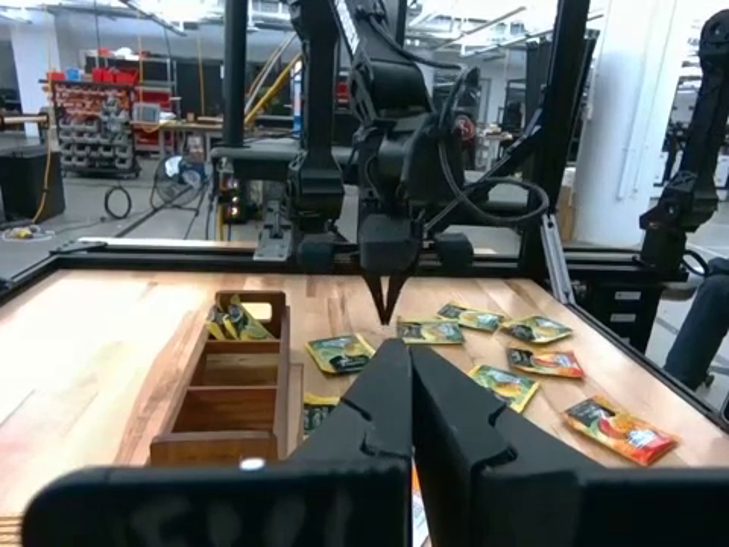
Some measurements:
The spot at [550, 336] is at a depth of 55.5 cm.
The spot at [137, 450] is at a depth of 35.3 cm.
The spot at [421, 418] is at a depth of 8.5 cm.
